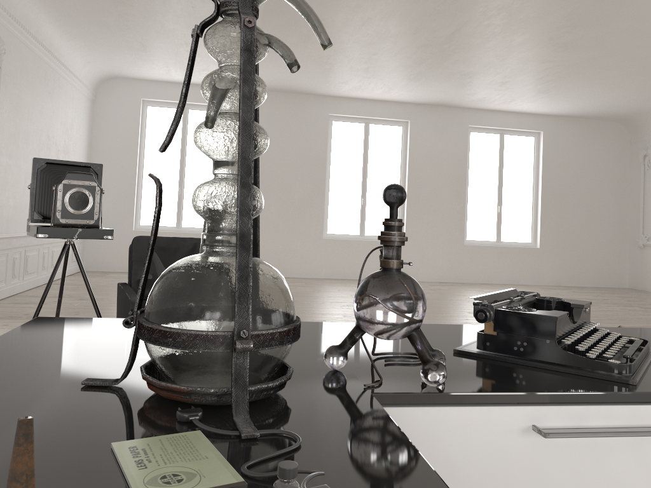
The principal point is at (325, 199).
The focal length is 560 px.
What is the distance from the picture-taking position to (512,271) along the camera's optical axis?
40.7 ft

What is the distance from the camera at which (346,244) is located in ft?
38.7

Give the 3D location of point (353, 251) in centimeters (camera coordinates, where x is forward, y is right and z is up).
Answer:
(1182, 58, -110)

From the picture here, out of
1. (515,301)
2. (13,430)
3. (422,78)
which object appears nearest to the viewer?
(13,430)

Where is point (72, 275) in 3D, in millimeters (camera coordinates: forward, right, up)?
(9973, -4496, -1356)

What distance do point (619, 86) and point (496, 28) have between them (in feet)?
12.7

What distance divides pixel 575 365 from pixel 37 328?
1039 millimetres

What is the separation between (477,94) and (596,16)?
4255 mm

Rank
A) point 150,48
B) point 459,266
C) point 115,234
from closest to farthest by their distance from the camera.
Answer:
point 150,48 < point 115,234 < point 459,266

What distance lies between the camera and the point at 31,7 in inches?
280

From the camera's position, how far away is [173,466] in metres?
0.53

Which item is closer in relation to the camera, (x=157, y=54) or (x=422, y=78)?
(x=157, y=54)

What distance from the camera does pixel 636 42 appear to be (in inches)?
304

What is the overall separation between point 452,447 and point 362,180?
444 inches

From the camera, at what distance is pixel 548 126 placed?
12.7 metres

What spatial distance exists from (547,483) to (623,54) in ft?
28.8

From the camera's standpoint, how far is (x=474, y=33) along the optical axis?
768 cm

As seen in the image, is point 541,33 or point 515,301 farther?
point 541,33

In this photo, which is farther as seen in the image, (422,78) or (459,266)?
(459,266)

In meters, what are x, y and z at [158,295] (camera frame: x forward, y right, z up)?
(0.73, -0.22, -0.13)

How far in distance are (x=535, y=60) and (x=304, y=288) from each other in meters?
5.28

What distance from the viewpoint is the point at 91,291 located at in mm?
4160

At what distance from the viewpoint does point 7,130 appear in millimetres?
6899
